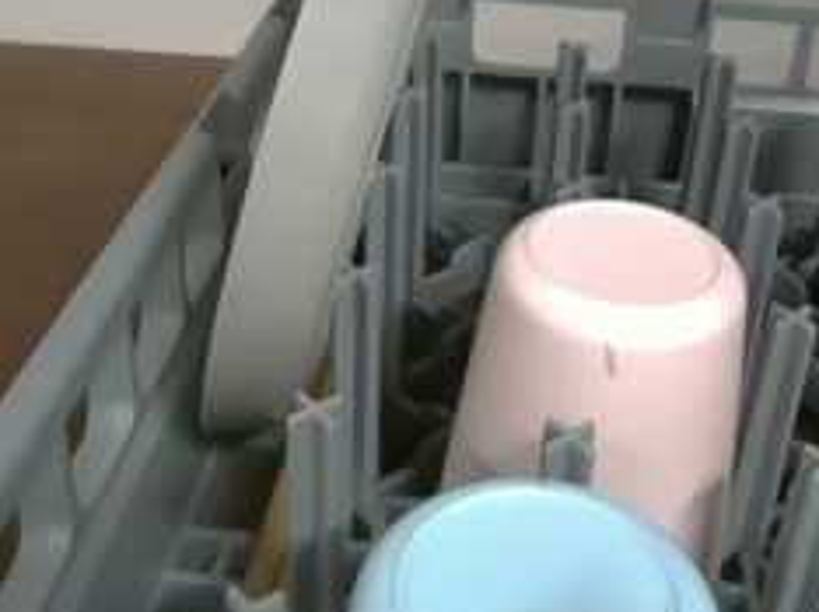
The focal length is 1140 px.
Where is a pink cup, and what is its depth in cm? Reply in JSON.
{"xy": [607, 344], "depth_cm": 23.9}
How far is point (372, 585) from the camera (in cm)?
17.5
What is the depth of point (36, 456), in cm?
21.9
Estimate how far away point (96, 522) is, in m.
0.25
